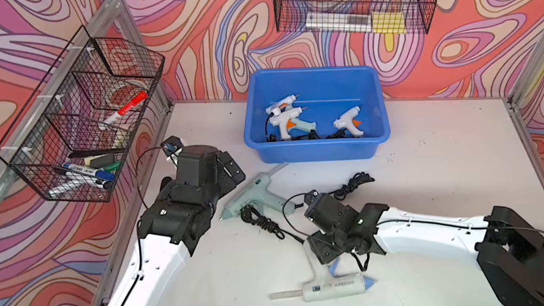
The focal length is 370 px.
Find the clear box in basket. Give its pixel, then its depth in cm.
(315, 22), 83.8 cm
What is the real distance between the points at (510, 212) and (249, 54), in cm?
87.4
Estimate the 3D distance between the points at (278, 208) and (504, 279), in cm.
60.7
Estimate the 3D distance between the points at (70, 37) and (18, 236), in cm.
40.2
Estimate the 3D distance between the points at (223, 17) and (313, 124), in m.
0.401
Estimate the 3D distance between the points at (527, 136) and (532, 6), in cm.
41.4
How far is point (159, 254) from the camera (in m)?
0.481
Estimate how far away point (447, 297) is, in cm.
83.9
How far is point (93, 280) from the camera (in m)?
0.877
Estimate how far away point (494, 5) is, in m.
1.015
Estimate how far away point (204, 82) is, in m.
1.211
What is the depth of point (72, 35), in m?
0.768
